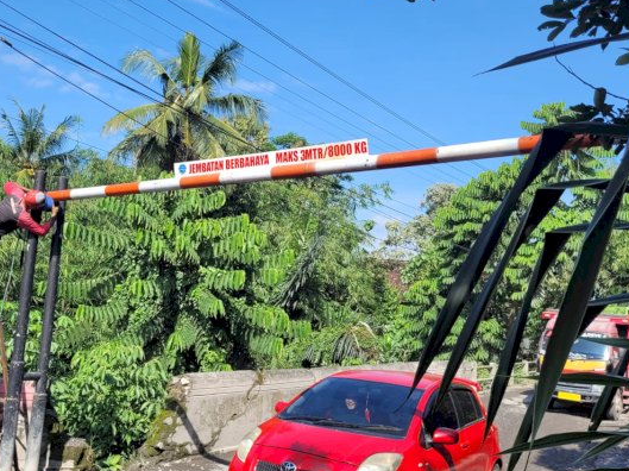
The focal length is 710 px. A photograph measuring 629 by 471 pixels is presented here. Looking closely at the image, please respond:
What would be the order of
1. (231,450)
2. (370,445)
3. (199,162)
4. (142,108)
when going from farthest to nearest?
(142,108), (231,450), (199,162), (370,445)

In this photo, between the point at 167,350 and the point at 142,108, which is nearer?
the point at 167,350

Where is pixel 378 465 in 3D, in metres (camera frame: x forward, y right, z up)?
(6.11, 0.55, -1.97)

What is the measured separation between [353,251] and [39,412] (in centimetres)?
1786

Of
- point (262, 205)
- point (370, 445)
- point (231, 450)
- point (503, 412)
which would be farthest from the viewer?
point (262, 205)

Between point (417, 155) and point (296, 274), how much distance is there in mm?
10824

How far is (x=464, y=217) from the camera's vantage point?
22997mm

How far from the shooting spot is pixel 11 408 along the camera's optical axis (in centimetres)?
826

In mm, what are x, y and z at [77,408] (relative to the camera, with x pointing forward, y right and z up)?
(9156, -3113, -2277)

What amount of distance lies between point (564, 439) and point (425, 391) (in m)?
5.21

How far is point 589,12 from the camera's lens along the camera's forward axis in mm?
3808

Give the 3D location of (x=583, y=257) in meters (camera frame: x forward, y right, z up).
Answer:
(1.03, 0.38, -0.03)

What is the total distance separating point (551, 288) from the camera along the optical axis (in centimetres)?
2441

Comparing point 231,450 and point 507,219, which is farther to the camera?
point 231,450

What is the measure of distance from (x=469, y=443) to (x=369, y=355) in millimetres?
10444

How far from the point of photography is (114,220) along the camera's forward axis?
818 inches

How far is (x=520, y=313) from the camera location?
138 cm

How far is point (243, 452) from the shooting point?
6810 millimetres

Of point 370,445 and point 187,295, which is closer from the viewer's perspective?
point 370,445

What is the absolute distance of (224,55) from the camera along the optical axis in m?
28.7

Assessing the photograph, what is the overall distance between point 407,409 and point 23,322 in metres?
4.70

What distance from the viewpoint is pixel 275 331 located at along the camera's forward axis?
12660 mm

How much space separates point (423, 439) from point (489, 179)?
17014 mm
